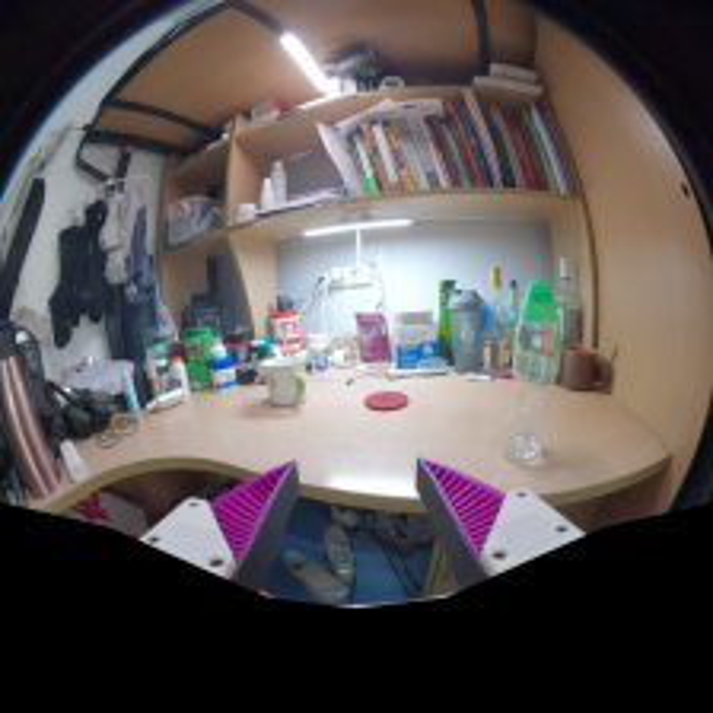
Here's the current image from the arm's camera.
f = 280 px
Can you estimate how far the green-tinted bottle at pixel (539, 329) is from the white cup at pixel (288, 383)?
As the crow flies, the white cup at pixel (288, 383) to the green-tinted bottle at pixel (539, 329) is 46.4 cm.
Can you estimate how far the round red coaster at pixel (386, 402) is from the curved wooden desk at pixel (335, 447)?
As the crow flies, the curved wooden desk at pixel (335, 447) to the round red coaster at pixel (386, 402) is 17.8 cm.
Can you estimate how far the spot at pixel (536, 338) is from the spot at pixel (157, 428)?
As the crow flies, the spot at pixel (157, 428) to the spot at pixel (536, 338) is 67.4 cm.
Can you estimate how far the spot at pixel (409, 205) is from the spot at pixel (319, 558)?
As the crow flies, the spot at pixel (319, 558) to the spot at pixel (409, 205) is 131.1 cm.
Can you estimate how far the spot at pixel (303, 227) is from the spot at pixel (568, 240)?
As the crow flies, the spot at pixel (568, 240) to the spot at pixel (303, 227) is 79.9 cm.
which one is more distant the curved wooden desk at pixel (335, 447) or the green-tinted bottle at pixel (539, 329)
Seen from the camera, of the curved wooden desk at pixel (335, 447) and the green-tinted bottle at pixel (539, 329) the further one is the curved wooden desk.
